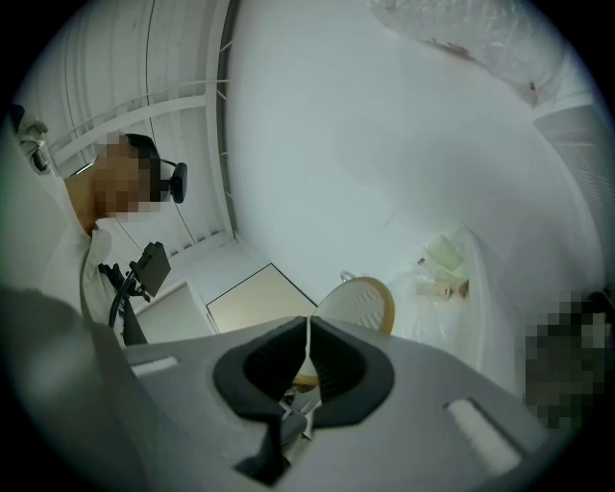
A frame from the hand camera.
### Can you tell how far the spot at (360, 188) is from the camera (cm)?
56.5 cm.

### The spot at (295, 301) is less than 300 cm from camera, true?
Yes.

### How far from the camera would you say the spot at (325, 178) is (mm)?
663 mm.

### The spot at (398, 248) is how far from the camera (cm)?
56.2 cm.

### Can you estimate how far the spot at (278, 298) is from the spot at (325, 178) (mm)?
1248 mm.

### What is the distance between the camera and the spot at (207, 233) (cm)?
198.5 cm.

